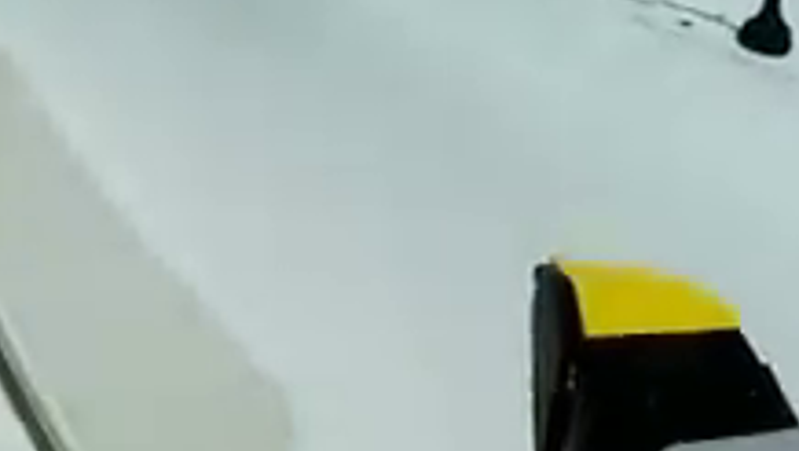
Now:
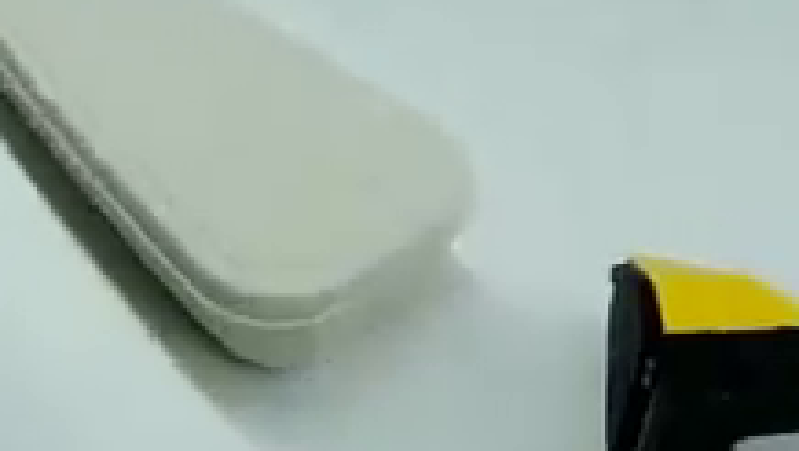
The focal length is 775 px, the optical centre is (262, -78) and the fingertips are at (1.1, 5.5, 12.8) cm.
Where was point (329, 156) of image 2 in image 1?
[175, 397]
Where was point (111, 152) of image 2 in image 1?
[27, 366]
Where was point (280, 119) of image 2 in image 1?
[148, 361]
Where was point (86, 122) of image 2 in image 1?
[11, 340]
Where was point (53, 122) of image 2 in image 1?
out of view
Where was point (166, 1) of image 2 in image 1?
[87, 244]
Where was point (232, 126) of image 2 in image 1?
[112, 362]
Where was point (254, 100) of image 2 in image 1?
[133, 343]
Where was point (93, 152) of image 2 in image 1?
[15, 355]
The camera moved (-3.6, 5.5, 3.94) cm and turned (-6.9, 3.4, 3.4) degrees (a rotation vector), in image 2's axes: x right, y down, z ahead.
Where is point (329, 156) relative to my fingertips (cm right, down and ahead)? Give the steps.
In image 1: (175, 397)
Lens distortion: noticeable, but triangulation still works here
Corrected for the turn = (175, 397) rotated by (6.9, -3.4, -3.4) degrees = (159, 285)
Parallax in x = 159 - 329 = -170 px
Pixels from centre = 159 - 262 = -103 px
Depth = (focal length × move right - pixels from centre × move ahead) / parallax = (775 × (-3.6) - (-103) × 3.94) / (-170) = (-2790 - (-405.82)) / (-170) = -2384.18 / (-170) = 14.0 cm
Right of the camera ≈ 1.2 cm
Down from the camera ≈ 4.4 cm
From the fingertips = (right, down, depth) - fingertips = (1.2, 4.4, 14.0) - (1.1, 5.5, 12.8) = (0.1, -1.1, 1.2) cm
Between the fingers? maybe
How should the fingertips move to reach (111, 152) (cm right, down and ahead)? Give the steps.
In image 1: (27, 366)
Lens distortion: too large to triangulate
Estimated depth ≈ 13.3 cm
Right of the camera ≈ -2.7 cm
Down from the camera ≈ 4.1 cm
From the fingertips = (right, down, depth) - fingertips = (-2.7, 4.1, 13.3) - (1.1, 5.5, 12.8) = (-3.8, -1.4, 0.5) cm
Between the fingers? maybe
